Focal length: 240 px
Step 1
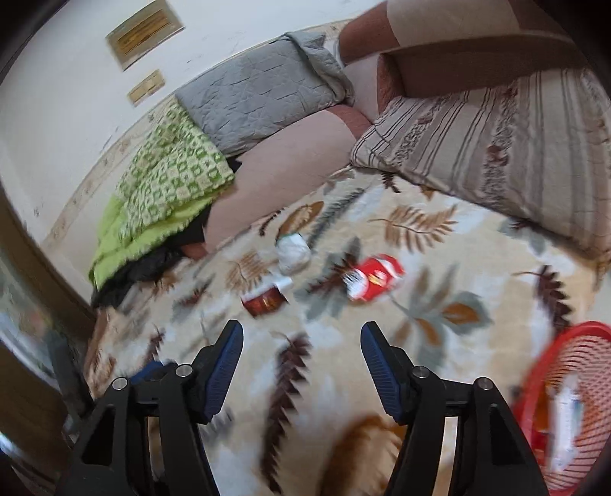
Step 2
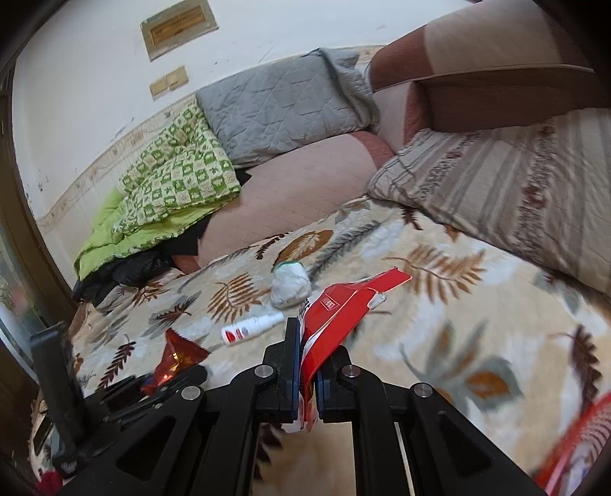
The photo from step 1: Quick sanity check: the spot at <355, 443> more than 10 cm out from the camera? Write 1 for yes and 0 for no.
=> 1
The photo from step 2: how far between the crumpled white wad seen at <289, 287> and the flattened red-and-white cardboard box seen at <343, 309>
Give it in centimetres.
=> 23.5 cm
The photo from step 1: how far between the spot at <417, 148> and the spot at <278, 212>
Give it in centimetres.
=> 44.3 cm
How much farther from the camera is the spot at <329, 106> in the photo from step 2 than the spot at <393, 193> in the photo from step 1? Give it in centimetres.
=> 20.4 cm
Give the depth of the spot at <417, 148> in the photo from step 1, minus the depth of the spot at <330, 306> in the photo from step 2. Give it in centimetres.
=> 35.0 cm
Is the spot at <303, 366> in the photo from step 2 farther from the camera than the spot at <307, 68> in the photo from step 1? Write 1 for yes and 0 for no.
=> 0
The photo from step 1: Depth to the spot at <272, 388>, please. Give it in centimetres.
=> 28.3 cm
